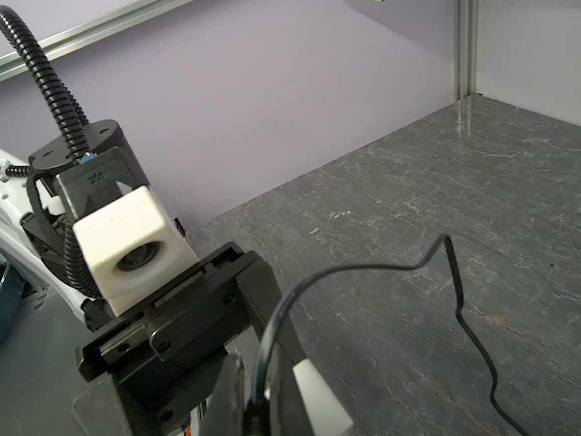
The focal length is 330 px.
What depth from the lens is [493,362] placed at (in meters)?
0.386

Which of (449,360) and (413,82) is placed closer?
(449,360)

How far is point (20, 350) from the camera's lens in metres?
0.556

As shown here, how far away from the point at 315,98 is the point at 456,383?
1.702 ft

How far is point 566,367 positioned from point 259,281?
0.350 m

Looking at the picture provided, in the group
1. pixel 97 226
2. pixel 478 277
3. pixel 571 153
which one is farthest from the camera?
pixel 571 153

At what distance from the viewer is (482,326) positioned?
0.415m

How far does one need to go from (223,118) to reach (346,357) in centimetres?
45.1

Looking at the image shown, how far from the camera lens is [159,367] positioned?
18.3 centimetres

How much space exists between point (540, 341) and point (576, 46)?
0.479 meters

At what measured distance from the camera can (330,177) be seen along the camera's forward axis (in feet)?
2.277

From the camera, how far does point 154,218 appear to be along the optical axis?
0.120 meters

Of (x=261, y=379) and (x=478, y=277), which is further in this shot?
(x=478, y=277)

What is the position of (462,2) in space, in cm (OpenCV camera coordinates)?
(35.3, -42.0, 70.0)

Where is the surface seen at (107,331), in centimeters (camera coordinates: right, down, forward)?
(-9.8, 5.6, 17.4)

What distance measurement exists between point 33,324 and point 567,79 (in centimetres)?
104.2

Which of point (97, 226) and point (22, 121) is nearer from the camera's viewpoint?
point (97, 226)

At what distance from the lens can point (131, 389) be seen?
175 millimetres

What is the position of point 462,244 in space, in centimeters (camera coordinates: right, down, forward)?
(23.4, 3.1, 50.1)

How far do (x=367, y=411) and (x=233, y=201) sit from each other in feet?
1.565

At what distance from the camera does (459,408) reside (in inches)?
14.34

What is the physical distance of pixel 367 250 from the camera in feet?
1.751

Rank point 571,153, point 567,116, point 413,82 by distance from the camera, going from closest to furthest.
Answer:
point 571,153, point 567,116, point 413,82
